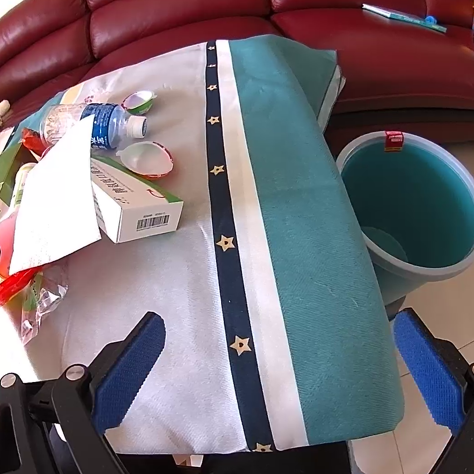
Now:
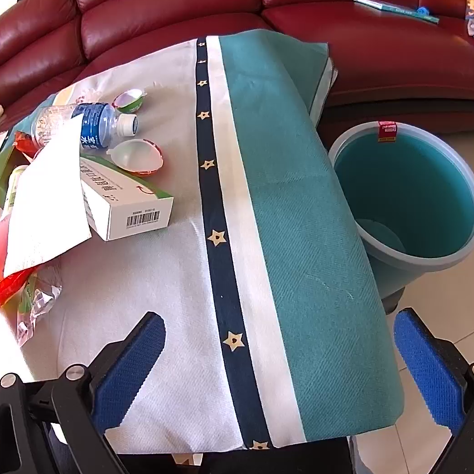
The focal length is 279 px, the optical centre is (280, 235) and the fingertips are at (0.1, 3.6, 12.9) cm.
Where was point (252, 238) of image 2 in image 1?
[260, 244]
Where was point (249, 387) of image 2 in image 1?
[254, 390]
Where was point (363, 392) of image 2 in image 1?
[366, 397]
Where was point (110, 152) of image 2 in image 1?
[119, 153]
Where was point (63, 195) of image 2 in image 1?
[72, 195]
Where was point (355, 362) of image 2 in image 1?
[359, 367]
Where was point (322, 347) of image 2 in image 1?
[327, 352]
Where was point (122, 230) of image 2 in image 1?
[132, 232]
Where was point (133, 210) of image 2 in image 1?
[144, 213]
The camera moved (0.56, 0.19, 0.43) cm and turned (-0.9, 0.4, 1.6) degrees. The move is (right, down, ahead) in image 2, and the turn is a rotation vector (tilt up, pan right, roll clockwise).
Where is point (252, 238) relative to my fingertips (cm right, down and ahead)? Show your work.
In image 1: (260, 244)
Lens distortion: small
With the camera's turn undone = (260, 244) rotated by (0.9, -0.4, -1.6) degrees = (258, 240)
Shift in x = 258 − 252 = 6 px, too small to triangulate
Depth by eye ≈ 23.5 cm
Right of the camera = (x − centre x) × depth / focal length = (252 − 280) × 23.5 / 279 = -2.4 cm
Down from the camera = (y − centre y) × depth / focal length = (238 − 235) × 23.5 / 279 = 0.3 cm
Offset = (right, down, depth) − fingertips = (-2.4, 0.3, 23.5) − (0.1, 3.6, 12.9) = (-2.5, -3.3, 10.6) cm
Would closing now pinch that exact spot? no
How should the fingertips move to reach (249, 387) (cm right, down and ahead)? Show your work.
In image 1: (254, 390)
Lens distortion: too large to triangulate
Depth by eye ≈ 18.0 cm
Right of the camera ≈ -2.3 cm
Down from the camera ≈ 11.0 cm
Offset = (right, down, depth) − fingertips = (-2.3, 11.0, 18.0) − (0.1, 3.6, 12.9) = (-2.4, 7.4, 5.1) cm
Would closing now pinch that exact spot? no
